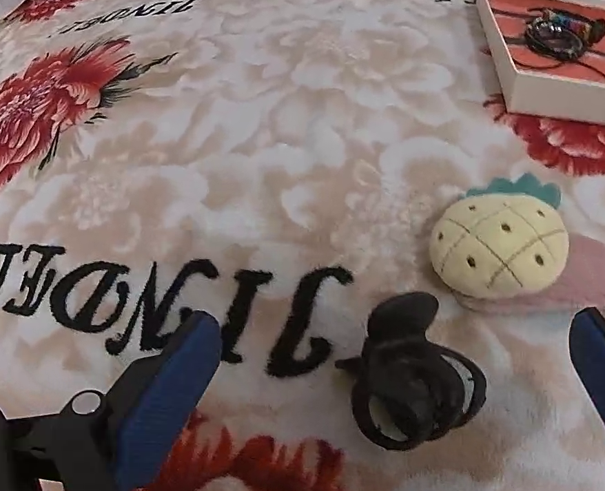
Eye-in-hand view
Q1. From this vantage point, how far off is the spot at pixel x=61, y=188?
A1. Approx. 26.7 centimetres

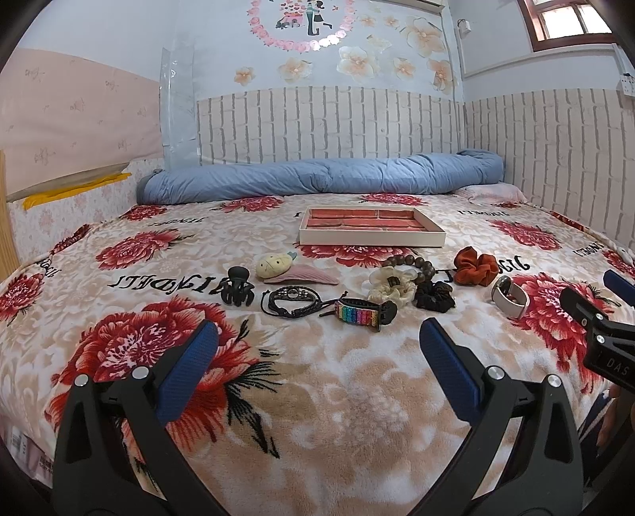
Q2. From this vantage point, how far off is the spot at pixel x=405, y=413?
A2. Approx. 15.1 centimetres

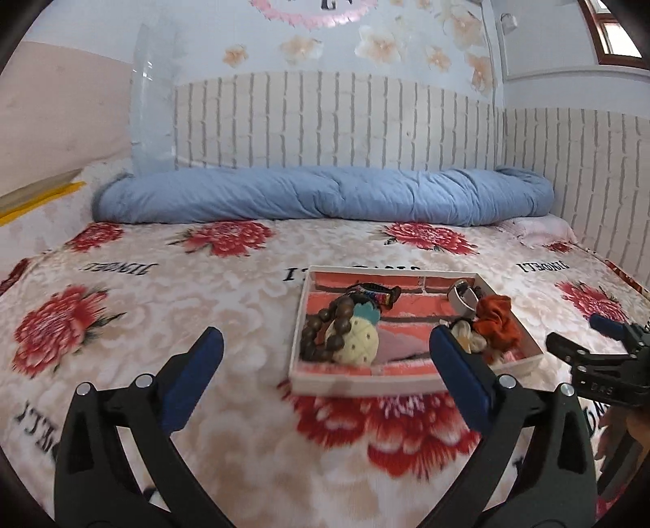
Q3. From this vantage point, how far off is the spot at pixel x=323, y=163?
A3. Approx. 113.9 centimetres

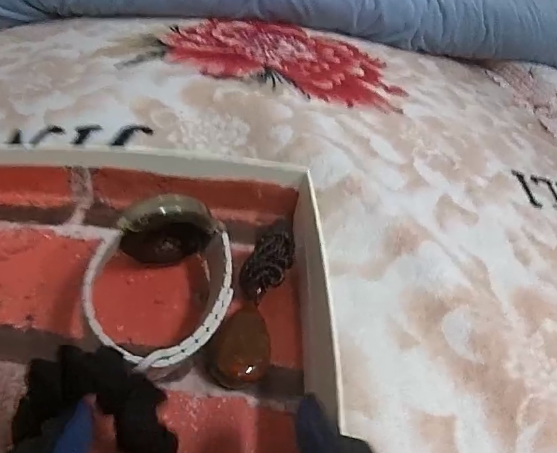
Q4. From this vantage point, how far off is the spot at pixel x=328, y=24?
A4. Approx. 53.8 centimetres

